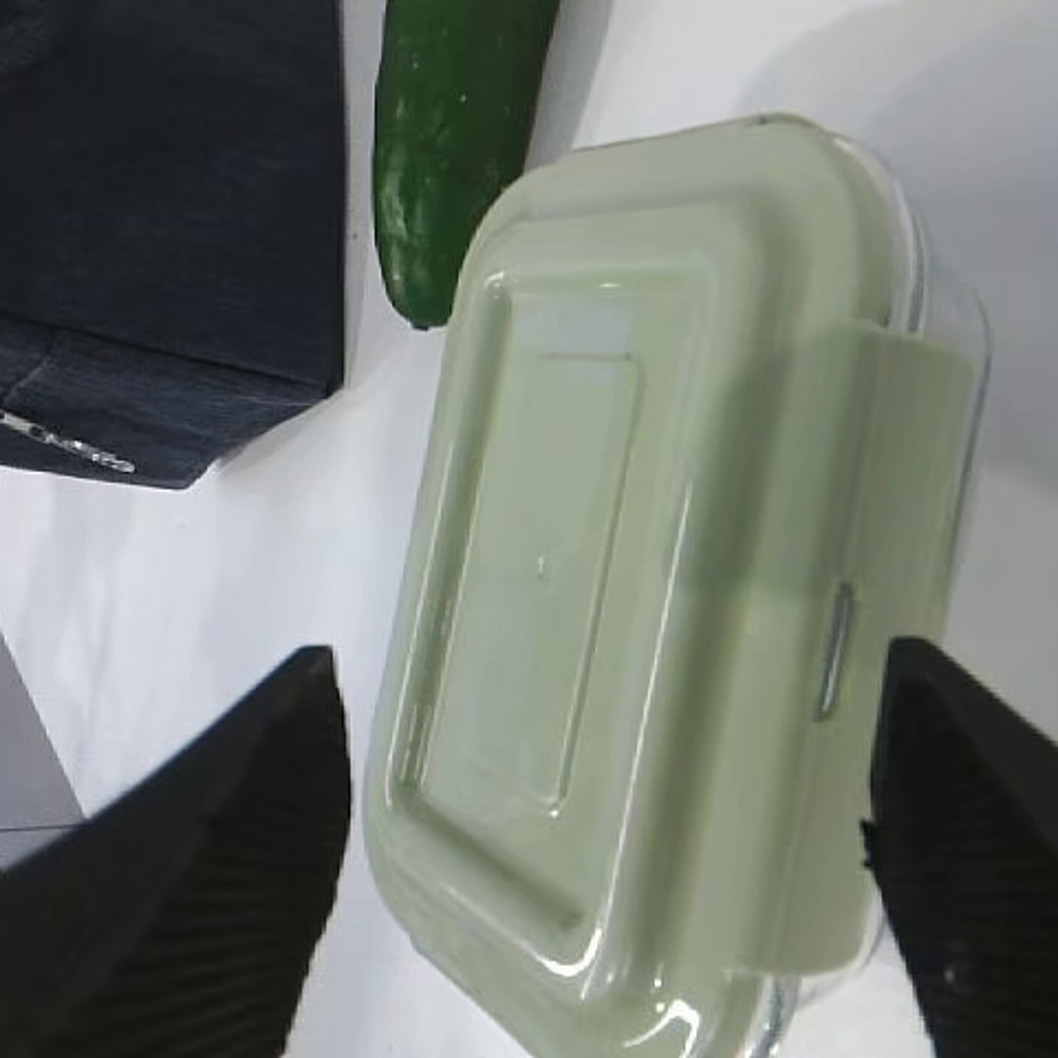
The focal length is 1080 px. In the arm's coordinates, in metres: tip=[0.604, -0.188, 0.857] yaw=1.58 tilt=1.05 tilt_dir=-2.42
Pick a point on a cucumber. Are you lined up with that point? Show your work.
Cucumber: pixel (463, 60)
Where the gripper would land if lowered straight down: (791, 729)
Offset right in the picture ≈ -0.114 m
Offset up in the picture ≈ 0.183 m
Picture right, in the arm's axes = (cos(yaw), sin(yaw)) = (cos(1.58), sin(1.58)) = (-0.009, 1.000)
Picture up, in the arm's axes = (-sin(yaw), cos(yaw)) = (-1.000, -0.009)
Move = offset right × picture right + offset up × picture up = -0.114 × (-0.009, 1.000) + 0.183 × (-1.000, -0.009) = (-0.182, -0.116) m
Target = tip + move = (0.604, -0.188) + (-0.182, -0.116) = (0.422, -0.304) m
Distance to move = √((-0.182)² + (-0.116)²) = 0.216 m
Lined up (within 0.02 m)? 0.216 ≥ 0.02, so no
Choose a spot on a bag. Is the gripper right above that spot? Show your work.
Bag: pixel (126, 166)
Where the gripper would land if lowered straight down: (791, 729)
Offset right in the picture ≈ -0.233 m
Offset up in the picture ≈ 0.189 m
Picture right, in the arm's axes = (cos(yaw), sin(yaw)) = (cos(1.58), sin(1.58)) = (-0.009, 1.000)
Picture up, in the arm's axes = (-sin(yaw), cos(yaw)) = (-1.000, -0.009)
Move = offset right × picture right + offset up × picture up = -0.233 × (-0.009, 1.000) + 0.189 × (-1.000, -0.009) = (-0.187, -0.235) m
Target = tip + move = (0.604, -0.188) + (-0.187, -0.235) = (0.417, -0.423) m
Distance to move = √((-0.187)² + (-0.235)²) = 0.300 m
Lined up (within 0.02 m)? 0.300 ≥ 0.02, so no
